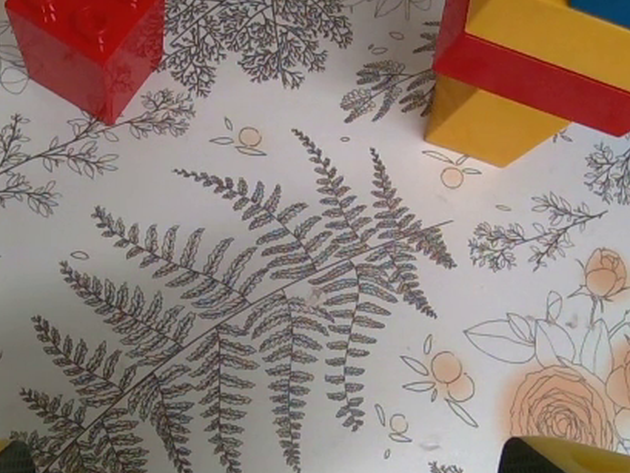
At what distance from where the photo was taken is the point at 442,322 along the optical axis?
0.667ft

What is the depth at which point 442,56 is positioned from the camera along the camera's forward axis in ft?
0.575

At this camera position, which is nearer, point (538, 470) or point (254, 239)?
point (538, 470)

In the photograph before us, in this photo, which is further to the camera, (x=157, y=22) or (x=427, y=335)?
(x=427, y=335)

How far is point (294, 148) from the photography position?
0.676 feet

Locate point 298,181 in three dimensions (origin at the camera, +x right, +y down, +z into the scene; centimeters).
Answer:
(-0.6, -1.9, 20.3)

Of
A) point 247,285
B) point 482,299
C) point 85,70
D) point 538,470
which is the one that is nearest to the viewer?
point 538,470

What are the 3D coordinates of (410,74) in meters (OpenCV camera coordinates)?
(0.035, -0.060, 0.227)

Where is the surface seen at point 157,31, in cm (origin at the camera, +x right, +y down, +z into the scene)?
(-4.9, -6.3, 18.2)

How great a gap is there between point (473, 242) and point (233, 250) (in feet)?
0.277

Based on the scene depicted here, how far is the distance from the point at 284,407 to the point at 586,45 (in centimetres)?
12.9

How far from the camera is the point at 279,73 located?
0.212 metres

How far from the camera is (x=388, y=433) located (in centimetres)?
18.8

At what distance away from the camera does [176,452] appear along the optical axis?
17.0 cm

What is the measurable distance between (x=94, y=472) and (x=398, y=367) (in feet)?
0.320

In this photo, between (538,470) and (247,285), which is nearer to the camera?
(538,470)

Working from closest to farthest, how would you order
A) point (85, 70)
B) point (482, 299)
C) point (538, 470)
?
point (538, 470) < point (85, 70) < point (482, 299)

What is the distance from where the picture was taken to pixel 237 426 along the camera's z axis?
17.7 cm

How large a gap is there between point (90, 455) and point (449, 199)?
0.471 ft

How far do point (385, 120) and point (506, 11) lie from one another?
7.0 centimetres

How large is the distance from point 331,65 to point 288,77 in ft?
0.057

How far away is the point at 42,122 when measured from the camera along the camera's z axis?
185 mm

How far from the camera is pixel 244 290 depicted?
188 millimetres
